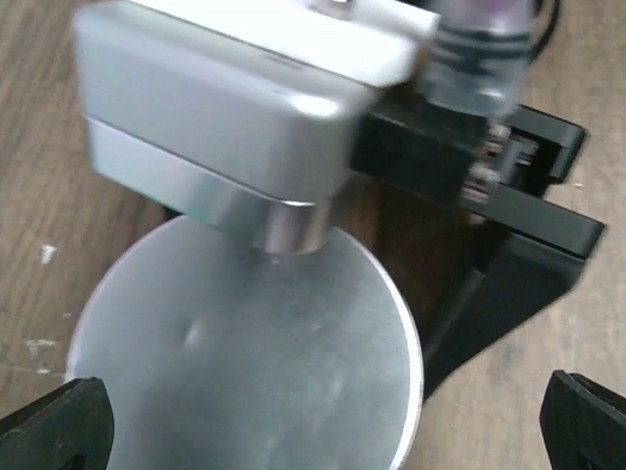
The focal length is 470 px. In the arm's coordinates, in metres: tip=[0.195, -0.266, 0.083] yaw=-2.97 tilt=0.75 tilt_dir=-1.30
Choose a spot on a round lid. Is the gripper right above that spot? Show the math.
Round lid: pixel (262, 373)
Going straight down, the gripper lands at: (347, 395)
Error right in the image ≈ -0.015 m
Error up in the image ≈ 0.007 m
Image right, in the arm's axes = (cos(yaw), sin(yaw)) = (cos(-2.97), sin(-2.97)) = (-0.985, -0.171)
Image up, in the arm's axes = (-sin(yaw), cos(yaw)) = (0.171, -0.985)
Move = error right × image right + error up × image up = -0.015 × (-0.985, -0.171) + 0.007 × (0.171, -0.985) = (0.016, -0.004) m
Goal = tip + move = (0.195, -0.266) + (0.016, -0.004) = (0.211, -0.270) m
Length of the move = √(0.016² + (-0.004)²) = 0.016 m
Lined up (within 0.02 m)? 0.016 < 0.02, so yes
